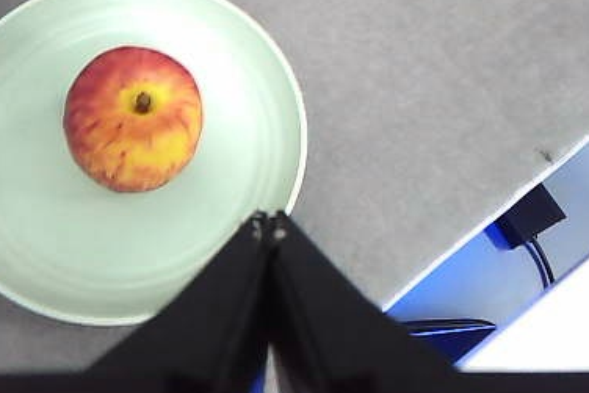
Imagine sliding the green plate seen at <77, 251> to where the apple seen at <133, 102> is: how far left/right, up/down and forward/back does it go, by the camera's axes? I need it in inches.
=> 1.3 inches right; 3.1 inches up; 1.0 inches back.
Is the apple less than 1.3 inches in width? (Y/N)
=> N.
